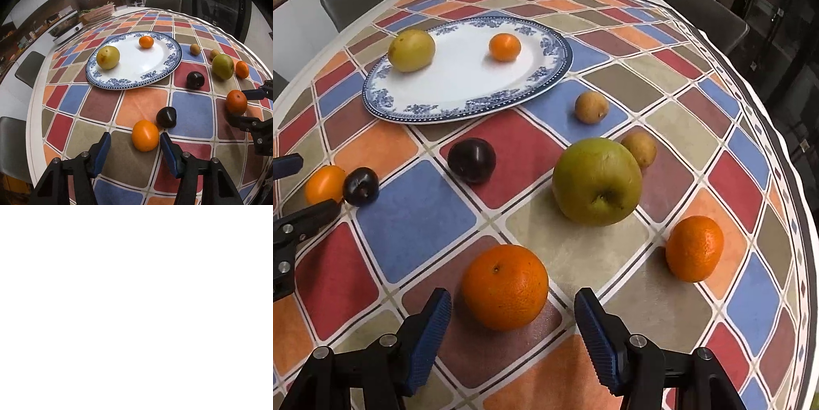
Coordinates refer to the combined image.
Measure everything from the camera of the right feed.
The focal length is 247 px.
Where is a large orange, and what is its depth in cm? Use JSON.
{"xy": [505, 286], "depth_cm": 10.1}
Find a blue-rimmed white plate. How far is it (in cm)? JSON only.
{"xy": [549, 70], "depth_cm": 18.5}
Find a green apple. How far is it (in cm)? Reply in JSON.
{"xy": [597, 181], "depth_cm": 11.0}
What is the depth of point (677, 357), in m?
0.065
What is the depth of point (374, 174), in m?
0.146
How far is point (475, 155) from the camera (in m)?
0.139
